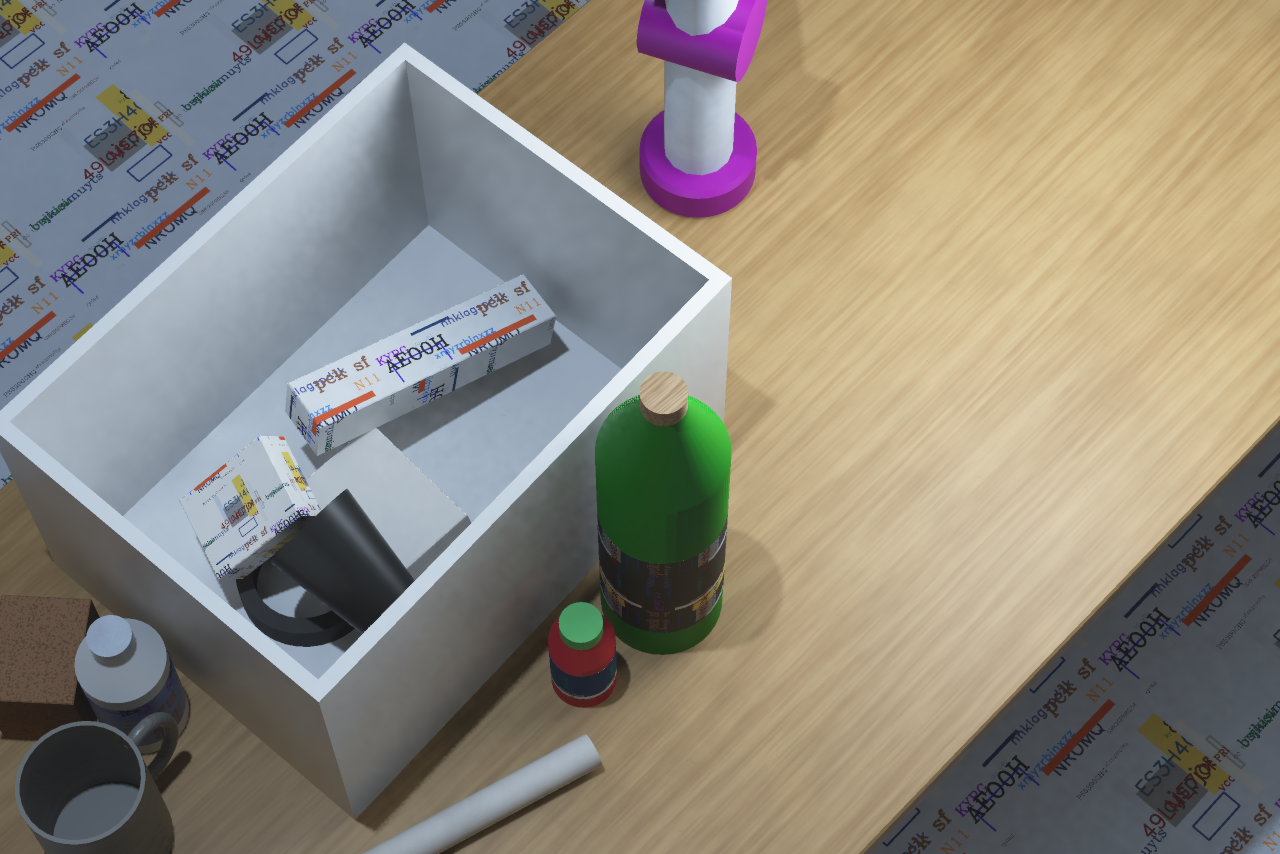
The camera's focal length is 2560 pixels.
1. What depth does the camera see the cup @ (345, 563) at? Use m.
1.73 metres
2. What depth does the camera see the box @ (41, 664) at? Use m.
1.75 metres
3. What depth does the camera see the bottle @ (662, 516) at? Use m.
1.63 metres
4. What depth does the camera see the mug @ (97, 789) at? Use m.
1.78 metres
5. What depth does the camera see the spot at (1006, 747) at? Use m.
2.66 metres
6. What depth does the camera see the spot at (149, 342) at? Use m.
1.76 metres
